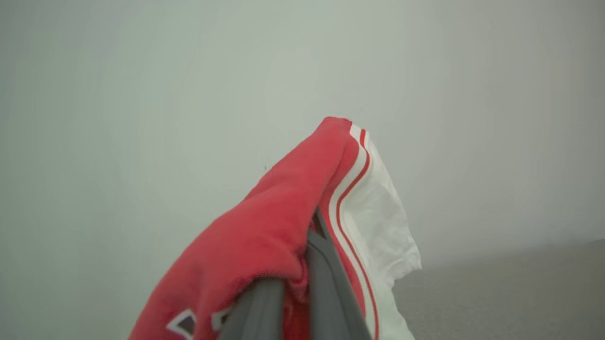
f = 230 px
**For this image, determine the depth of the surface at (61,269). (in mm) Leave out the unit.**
552

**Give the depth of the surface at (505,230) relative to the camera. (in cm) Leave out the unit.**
65.9

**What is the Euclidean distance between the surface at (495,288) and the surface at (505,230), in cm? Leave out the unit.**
33.8

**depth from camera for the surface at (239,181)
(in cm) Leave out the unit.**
56.2

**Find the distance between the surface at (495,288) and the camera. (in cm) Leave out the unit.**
42.5

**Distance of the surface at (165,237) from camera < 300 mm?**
No.

